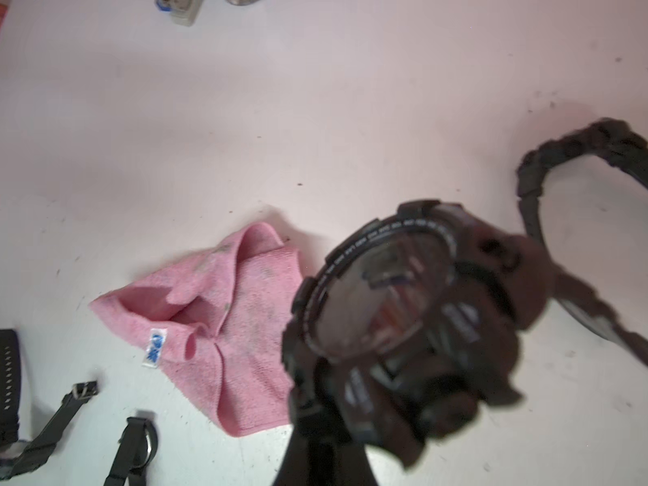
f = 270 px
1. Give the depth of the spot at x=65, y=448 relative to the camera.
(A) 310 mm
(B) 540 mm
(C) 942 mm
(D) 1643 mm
A
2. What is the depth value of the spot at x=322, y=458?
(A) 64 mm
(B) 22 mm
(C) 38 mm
A
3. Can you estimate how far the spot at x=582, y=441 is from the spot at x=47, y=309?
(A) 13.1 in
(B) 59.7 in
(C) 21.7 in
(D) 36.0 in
C
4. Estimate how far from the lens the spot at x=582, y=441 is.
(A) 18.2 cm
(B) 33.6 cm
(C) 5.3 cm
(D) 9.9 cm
A
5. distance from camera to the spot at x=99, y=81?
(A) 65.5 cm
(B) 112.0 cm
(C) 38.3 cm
C
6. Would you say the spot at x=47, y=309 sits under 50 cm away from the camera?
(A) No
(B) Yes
B
